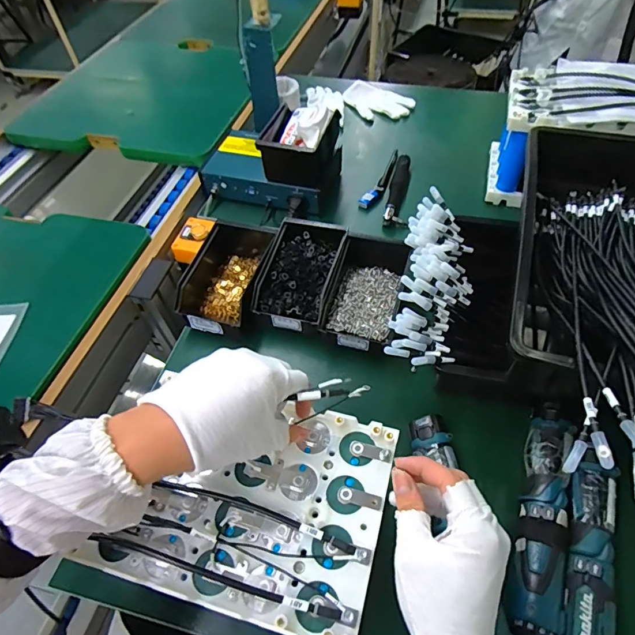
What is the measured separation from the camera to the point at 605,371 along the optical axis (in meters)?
0.39

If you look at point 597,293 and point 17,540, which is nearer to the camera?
point 17,540

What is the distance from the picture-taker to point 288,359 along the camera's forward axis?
62.2 cm

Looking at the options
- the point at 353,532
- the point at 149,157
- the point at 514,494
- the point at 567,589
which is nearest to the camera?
the point at 353,532

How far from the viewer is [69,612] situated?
2.268 feet

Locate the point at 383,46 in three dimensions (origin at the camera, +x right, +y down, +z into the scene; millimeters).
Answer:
(315, -1274, 2106)

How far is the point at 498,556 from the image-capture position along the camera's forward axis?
10.49 inches

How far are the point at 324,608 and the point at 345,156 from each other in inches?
32.94

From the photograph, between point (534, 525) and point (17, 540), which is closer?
point (17, 540)

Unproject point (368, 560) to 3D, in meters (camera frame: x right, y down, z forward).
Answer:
(0.040, 0.191, 0.312)

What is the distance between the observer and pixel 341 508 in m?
0.34

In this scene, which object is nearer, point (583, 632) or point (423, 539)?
point (423, 539)

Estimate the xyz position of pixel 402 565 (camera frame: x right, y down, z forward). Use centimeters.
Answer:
(6.0, 17.6, 28.2)

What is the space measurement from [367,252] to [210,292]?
255 mm

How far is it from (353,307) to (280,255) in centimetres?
14.0

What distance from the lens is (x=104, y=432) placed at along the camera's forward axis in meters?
0.27

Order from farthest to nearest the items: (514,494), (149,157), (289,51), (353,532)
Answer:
(289,51) → (149,157) → (514,494) → (353,532)

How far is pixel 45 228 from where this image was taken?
74.3 cm

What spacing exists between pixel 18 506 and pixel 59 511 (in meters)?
0.02

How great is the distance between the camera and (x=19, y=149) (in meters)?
0.95

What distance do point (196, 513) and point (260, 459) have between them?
68 mm

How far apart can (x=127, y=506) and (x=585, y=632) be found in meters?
0.41

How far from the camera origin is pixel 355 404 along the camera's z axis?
0.60 metres
